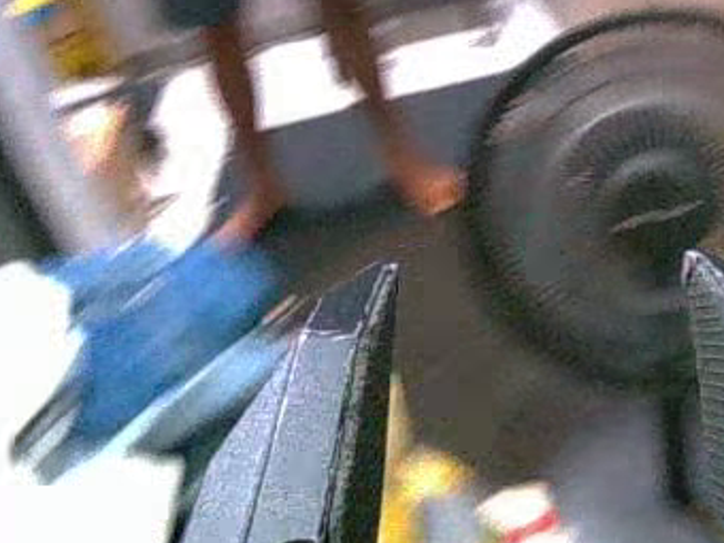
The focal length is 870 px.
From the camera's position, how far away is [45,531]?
13.34 inches

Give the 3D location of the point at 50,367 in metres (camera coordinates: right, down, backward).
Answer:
(-0.139, 0.042, -0.408)

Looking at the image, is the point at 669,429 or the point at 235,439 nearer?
the point at 235,439

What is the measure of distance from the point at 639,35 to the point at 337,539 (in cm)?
66.0

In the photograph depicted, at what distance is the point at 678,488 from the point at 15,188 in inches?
36.20

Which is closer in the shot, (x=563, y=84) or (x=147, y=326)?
(x=147, y=326)

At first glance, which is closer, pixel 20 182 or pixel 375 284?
pixel 375 284

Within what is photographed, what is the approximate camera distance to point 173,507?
0.355 meters

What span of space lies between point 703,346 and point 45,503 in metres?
0.299

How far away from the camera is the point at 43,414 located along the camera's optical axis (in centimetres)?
37.4

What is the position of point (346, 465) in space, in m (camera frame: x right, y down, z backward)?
(-0.001, 0.017, -0.079)

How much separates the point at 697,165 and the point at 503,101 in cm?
16.6

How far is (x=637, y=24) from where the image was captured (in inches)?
25.90

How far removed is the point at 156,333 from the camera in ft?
1.454

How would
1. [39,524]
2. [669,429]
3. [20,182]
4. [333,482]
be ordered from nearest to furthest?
[333,482] → [39,524] → [669,429] → [20,182]

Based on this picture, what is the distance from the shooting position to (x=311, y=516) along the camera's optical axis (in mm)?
73

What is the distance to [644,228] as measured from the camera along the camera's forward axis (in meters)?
0.695

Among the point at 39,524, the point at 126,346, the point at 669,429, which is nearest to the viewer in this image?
the point at 39,524

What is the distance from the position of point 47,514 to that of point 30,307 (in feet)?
0.489

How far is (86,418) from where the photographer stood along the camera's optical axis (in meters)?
0.380

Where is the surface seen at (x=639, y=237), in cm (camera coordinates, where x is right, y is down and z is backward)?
(22.7, -2.8, -70.0)

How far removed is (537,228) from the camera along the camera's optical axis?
724 mm
